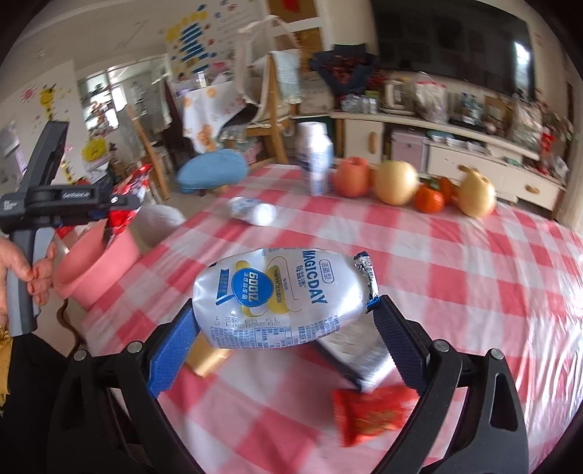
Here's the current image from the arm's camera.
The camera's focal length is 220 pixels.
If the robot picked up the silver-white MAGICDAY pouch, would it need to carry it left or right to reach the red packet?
Left.
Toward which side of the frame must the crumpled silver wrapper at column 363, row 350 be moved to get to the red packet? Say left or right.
Left.
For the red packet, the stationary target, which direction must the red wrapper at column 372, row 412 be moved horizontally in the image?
Left.
